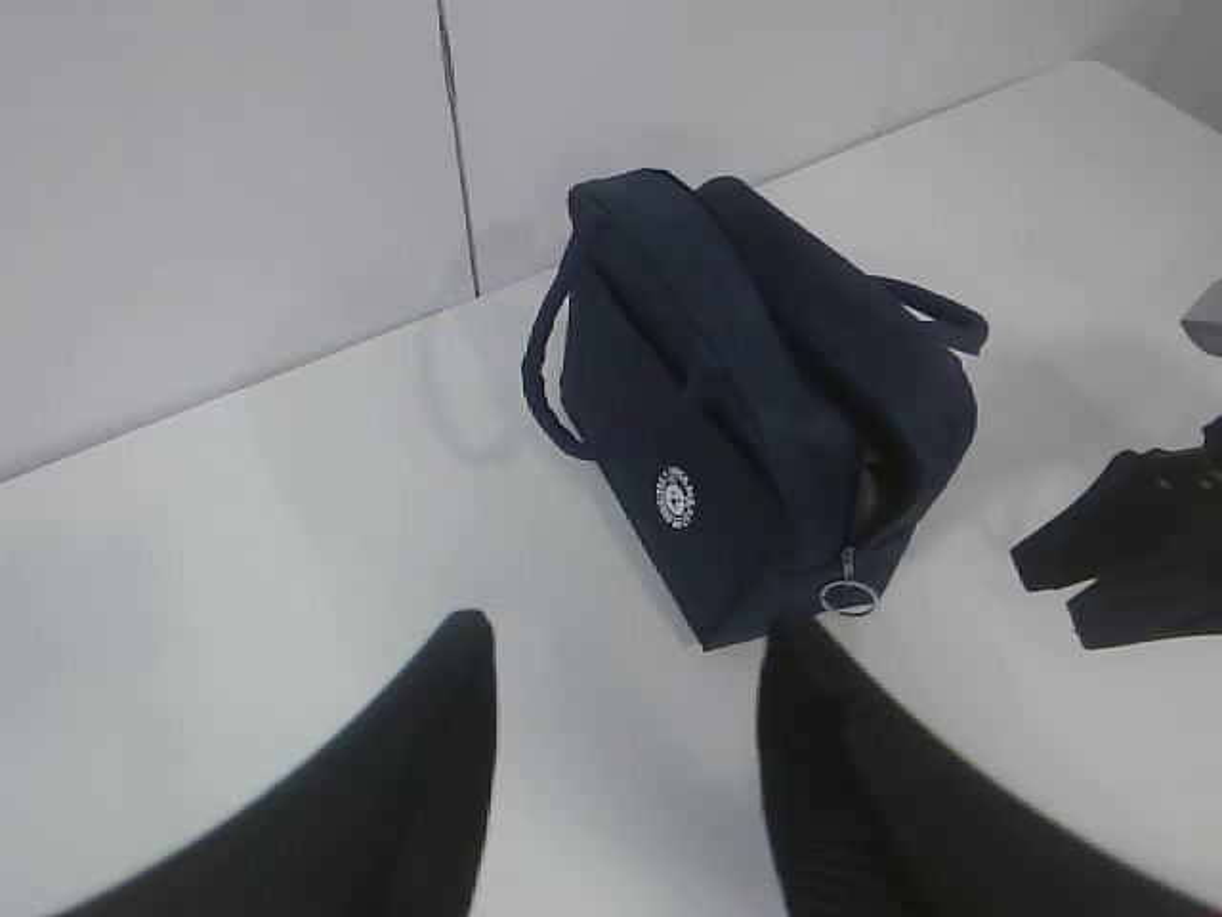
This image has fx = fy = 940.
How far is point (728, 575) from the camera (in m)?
0.47
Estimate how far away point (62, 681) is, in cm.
50.9
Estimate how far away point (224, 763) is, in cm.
48.5
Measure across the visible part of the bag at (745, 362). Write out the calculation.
Real size ~ 19.9 cm
Endpoints: (643, 545), (815, 237)
Apparent size = sqrt((815 - 643)**2 + (545 - 237)**2) = 353 px
